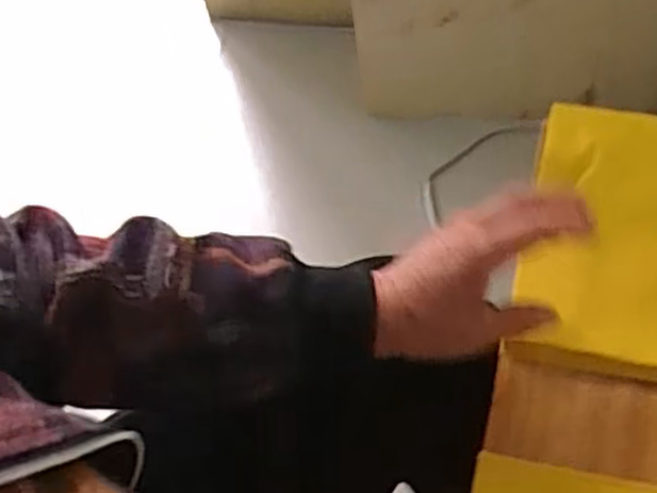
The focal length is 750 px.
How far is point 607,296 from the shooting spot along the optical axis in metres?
0.479

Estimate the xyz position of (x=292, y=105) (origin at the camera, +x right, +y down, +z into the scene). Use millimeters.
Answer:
(-49, -218, 1268)

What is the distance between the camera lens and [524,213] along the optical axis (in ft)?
1.334

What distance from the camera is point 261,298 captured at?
1.299 ft

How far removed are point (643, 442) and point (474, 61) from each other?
0.795m

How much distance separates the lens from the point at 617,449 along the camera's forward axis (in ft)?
1.430

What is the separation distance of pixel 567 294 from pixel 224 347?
221 mm

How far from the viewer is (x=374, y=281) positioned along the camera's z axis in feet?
1.387

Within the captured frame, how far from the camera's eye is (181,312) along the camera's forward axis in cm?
39.5

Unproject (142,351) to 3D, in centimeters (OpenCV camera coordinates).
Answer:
(-9.1, 5.5, 39.9)

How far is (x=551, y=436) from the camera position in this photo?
1.466ft

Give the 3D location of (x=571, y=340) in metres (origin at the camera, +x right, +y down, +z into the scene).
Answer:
(0.154, 0.059, 0.457)

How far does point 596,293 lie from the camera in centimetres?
48.0

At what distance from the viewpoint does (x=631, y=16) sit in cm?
103.0

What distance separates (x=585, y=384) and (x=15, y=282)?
1.034ft
